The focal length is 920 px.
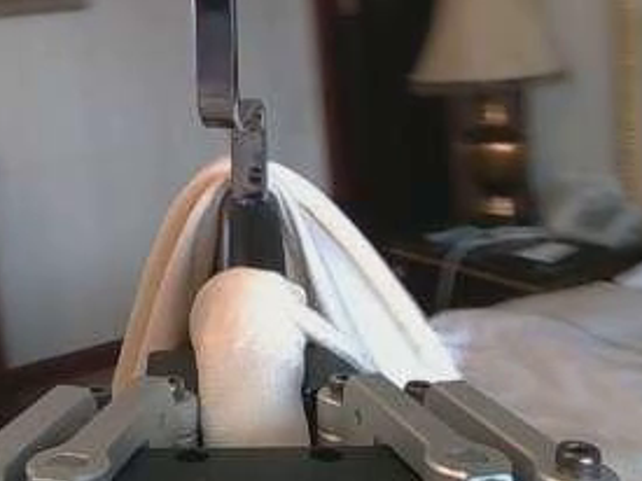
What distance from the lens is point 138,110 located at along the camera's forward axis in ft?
11.512

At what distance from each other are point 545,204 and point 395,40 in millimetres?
1174

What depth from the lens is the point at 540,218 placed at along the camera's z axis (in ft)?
9.083

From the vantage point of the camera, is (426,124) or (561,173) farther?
(426,124)

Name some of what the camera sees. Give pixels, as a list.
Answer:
- collar (337, 255)

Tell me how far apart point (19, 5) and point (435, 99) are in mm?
1680

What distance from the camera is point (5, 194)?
327.0 cm

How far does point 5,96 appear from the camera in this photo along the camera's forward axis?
3.209m

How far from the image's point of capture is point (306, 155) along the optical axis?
393.6 centimetres

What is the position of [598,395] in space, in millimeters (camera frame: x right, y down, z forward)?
(431, 241, 1549)

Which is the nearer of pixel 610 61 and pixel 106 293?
pixel 610 61

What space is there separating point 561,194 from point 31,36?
1901mm

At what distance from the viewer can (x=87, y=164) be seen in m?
3.428

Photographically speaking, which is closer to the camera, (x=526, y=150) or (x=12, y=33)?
(x=526, y=150)

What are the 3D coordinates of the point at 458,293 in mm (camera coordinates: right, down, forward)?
(351, 132, 2500)

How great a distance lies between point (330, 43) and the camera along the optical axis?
3.789 metres

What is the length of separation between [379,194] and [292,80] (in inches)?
23.52

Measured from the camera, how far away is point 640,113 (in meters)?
2.603
